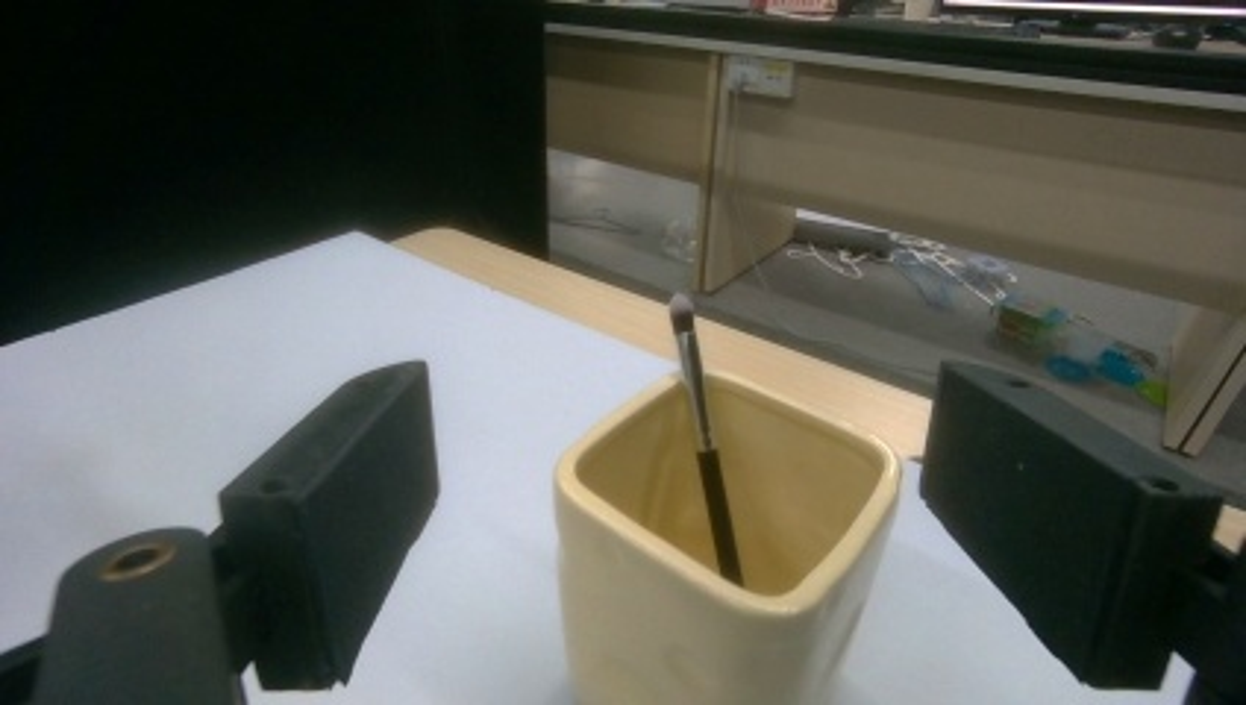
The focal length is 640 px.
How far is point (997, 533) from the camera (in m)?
0.08
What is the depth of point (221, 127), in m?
0.94
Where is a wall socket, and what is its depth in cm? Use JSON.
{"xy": [762, 77], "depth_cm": 139.0}
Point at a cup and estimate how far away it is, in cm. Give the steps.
Position in the image: (680, 638)
Opposite edges: (559, 539), (883, 539)
Size in pixels = 883 - 559 = 324 px
Actual size ≈ 9.1 cm
Distance = focal length · actual size / size in pixels = 640 · 9.1 / 324 = 18.0 cm
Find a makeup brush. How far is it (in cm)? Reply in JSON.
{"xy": [697, 398], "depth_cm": 21.7}
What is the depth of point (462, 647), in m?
0.26
